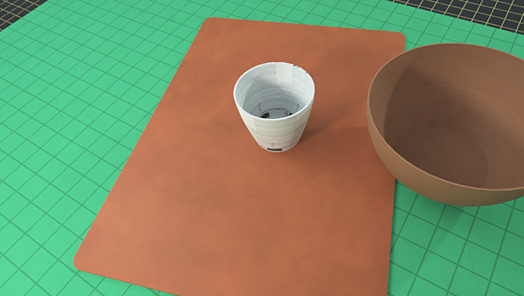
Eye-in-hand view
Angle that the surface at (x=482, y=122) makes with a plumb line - 36 deg
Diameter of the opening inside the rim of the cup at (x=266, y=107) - 7.7 centimeters
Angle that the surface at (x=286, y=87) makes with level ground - 78 deg
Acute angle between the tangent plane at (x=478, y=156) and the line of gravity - 90 deg
